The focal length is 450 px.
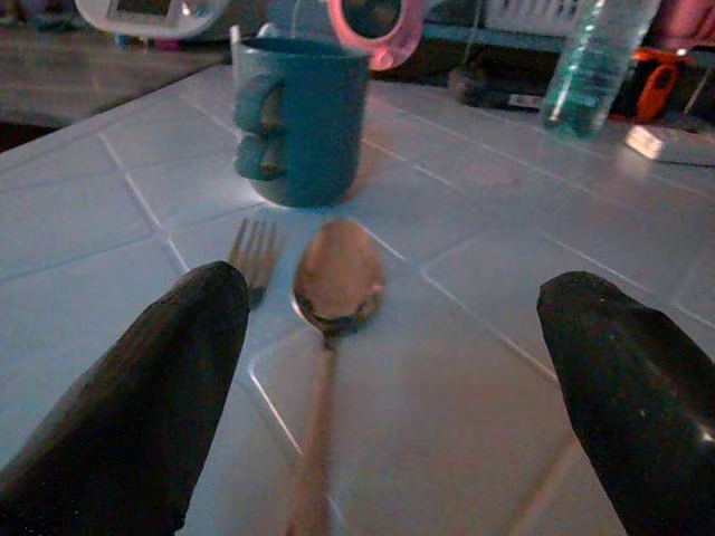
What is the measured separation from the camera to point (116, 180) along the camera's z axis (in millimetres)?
272

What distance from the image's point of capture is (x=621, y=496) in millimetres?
72

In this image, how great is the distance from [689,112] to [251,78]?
2.069 ft

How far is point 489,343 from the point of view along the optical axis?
181 mm

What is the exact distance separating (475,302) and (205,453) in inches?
5.86

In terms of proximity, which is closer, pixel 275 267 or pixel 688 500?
pixel 688 500

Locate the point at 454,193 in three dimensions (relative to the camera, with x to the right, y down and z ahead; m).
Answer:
(0.064, -0.046, 0.301)

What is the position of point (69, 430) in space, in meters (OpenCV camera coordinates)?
(-0.035, 0.021, 0.055)

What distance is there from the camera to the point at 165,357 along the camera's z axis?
0.066m

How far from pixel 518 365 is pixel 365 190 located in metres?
0.161

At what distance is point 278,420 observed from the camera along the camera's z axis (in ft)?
0.455

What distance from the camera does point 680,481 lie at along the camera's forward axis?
6.1cm

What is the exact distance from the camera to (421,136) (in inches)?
16.20

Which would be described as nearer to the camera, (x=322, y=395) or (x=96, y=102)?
(x=322, y=395)

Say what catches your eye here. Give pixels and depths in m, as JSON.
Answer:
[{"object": "mug", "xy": [298, 117], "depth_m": 0.237}, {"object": "spoon", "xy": [332, 293], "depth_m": 0.191}, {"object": "fork", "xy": [251, 254], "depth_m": 0.216}]

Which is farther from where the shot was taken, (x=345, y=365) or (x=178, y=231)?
(x=178, y=231)

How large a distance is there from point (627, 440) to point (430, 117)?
0.440 meters

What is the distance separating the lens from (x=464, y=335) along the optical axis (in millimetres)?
183
